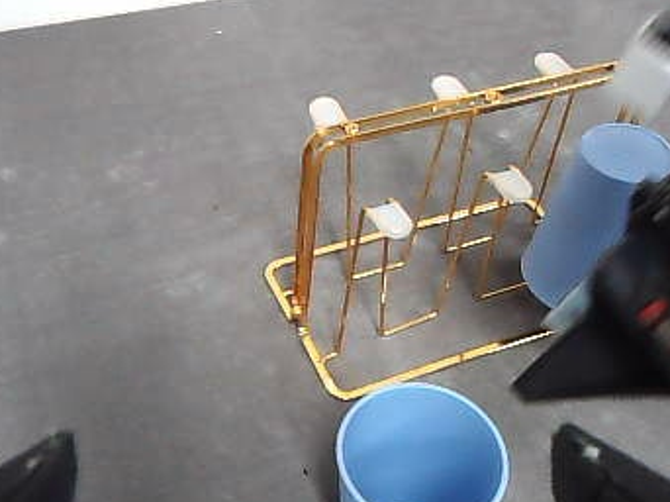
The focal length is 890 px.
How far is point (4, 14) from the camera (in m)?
0.83
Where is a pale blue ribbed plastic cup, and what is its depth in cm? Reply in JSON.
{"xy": [420, 451], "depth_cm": 48.9}
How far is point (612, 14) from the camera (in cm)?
90.4
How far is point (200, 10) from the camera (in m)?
0.90
